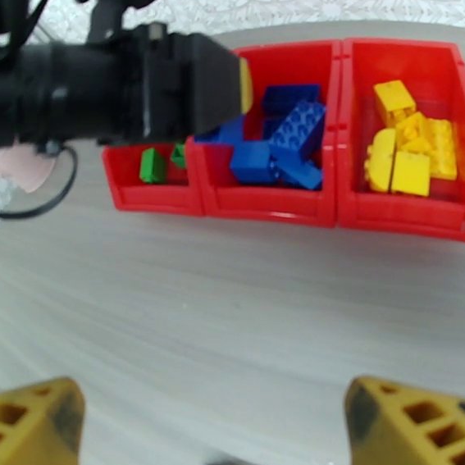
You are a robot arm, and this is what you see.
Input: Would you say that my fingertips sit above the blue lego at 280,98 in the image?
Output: no
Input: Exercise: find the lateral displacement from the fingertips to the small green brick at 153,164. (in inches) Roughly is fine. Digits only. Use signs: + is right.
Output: -3
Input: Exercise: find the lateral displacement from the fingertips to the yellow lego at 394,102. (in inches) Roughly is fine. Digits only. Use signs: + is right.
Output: 6
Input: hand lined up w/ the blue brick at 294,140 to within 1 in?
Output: no
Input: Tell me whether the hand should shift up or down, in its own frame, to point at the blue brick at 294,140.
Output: up
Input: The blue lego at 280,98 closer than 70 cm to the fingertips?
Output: yes
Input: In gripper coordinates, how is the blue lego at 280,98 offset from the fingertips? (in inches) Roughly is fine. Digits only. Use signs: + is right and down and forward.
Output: (3, -2, 12)
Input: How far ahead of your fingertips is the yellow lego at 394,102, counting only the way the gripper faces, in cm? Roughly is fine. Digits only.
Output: 24
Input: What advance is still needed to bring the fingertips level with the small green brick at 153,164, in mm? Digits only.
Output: 311
